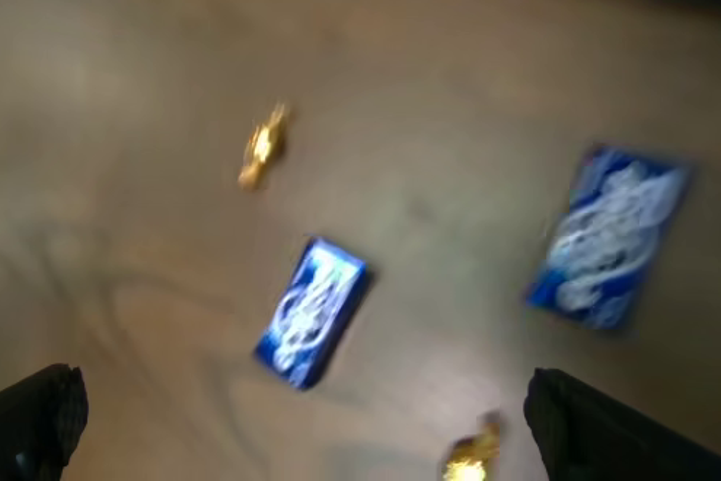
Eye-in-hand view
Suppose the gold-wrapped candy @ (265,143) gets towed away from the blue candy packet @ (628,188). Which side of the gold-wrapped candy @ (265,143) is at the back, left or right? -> Right
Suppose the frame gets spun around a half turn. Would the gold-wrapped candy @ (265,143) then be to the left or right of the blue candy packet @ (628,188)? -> Right
